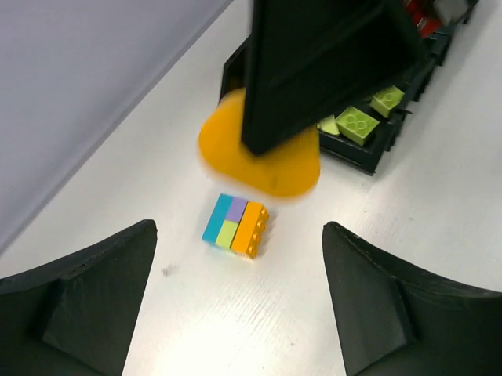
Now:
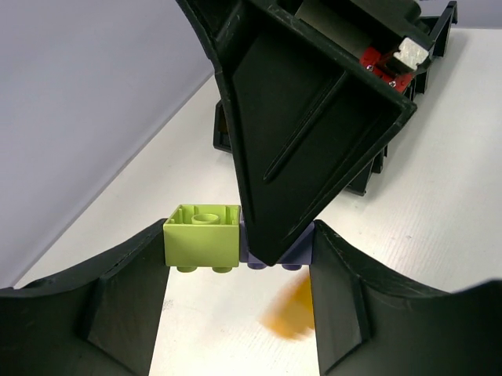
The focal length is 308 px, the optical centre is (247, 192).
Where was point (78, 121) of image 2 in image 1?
[70, 69]
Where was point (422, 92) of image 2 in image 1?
[441, 64]
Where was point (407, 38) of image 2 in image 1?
moved
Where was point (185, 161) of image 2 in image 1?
[187, 120]
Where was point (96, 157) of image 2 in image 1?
[91, 109]
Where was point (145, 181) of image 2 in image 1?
[144, 139]
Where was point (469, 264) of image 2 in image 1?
[465, 249]
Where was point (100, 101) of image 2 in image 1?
[94, 47]
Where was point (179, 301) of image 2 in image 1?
on the gripper
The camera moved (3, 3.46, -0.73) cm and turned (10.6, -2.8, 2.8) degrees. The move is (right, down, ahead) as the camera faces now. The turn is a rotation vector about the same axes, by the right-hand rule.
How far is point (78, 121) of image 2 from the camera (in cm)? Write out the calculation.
In image 1: (70, 69)
Lens distortion: small
Corrected for the turn = (70, 69) rotated by (-10.6, 2.8, -2.8) degrees = (94, 141)
Shift in y = 141 - 121 = 20 px
Pixels from centre = 141 - 192 = -51 px
Depth = (focal length · move down - pixels from centre · move ahead) / shift = (308 · 3.46 - (-51) · (-0.73)) / 20 = (1065.68 - 37.23) / 20 = 1028.45 / 20 = 51.4 cm
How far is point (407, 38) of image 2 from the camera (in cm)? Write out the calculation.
In image 1: it moved, so can't triangulate
Depth by eye ≈ 9.2 cm
